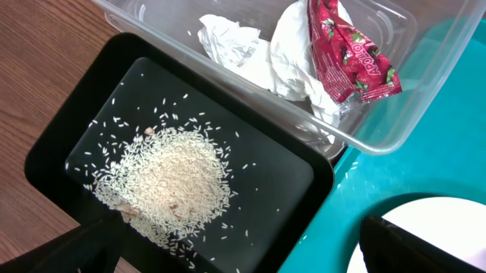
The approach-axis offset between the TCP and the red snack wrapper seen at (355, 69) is 14.3 cm.
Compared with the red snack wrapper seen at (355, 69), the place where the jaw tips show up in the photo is lower.
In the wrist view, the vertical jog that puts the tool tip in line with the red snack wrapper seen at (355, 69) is 3.2 cm up.
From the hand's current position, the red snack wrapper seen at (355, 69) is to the right.
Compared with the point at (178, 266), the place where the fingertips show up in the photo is higher.
